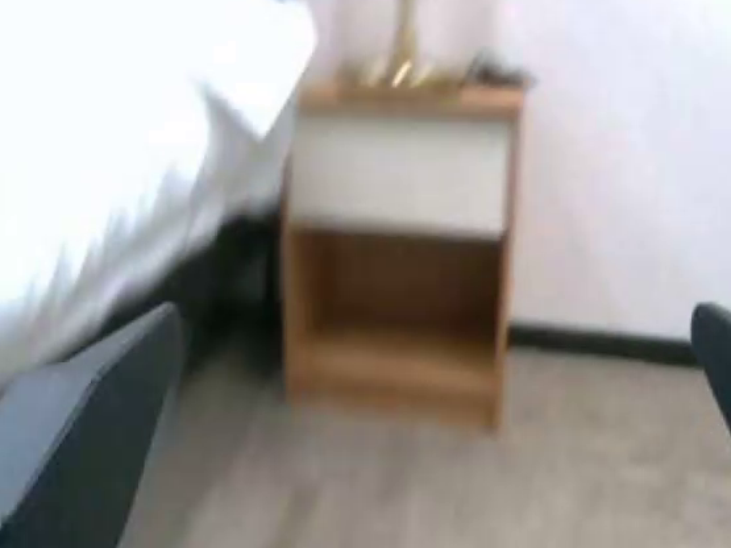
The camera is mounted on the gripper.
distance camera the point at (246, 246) 113.0cm
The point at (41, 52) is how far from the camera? 59.1cm
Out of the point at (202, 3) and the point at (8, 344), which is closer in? The point at (8, 344)
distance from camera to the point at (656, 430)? 115.3cm
